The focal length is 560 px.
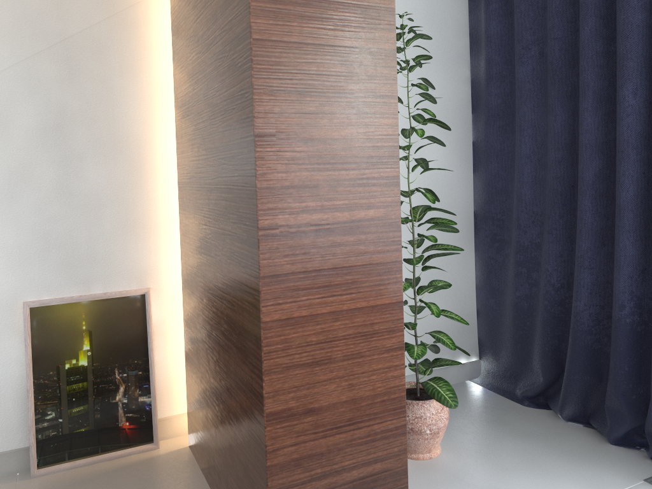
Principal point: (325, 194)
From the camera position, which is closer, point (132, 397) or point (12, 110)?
point (12, 110)

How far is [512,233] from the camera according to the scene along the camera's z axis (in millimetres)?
2876

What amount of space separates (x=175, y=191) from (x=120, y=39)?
699 mm

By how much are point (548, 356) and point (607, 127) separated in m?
1.11

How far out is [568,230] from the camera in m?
2.61

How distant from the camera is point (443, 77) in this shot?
304 cm

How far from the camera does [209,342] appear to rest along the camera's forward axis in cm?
205

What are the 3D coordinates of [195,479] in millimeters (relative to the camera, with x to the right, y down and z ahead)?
(-512, 1115, 2202)

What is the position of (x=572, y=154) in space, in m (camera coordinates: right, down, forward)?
(1.13, -0.18, 2.57)

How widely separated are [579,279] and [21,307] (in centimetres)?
236

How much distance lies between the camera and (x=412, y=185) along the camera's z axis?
2965 mm

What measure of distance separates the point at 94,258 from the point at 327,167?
133cm

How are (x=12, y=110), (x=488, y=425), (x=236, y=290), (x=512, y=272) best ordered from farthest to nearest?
(x=512, y=272) > (x=488, y=425) > (x=12, y=110) > (x=236, y=290)

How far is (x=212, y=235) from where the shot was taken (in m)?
1.93

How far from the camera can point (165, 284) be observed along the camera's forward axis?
8.33 ft

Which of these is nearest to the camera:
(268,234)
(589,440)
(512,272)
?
(268,234)

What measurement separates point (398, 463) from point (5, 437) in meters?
1.63

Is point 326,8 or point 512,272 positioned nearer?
point 326,8

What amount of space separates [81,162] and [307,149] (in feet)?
4.19

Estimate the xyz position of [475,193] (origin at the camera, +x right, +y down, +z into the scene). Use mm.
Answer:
(830, -2, 3126)

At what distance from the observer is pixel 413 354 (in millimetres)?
2153

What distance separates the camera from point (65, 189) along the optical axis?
92.6 inches

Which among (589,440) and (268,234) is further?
(589,440)
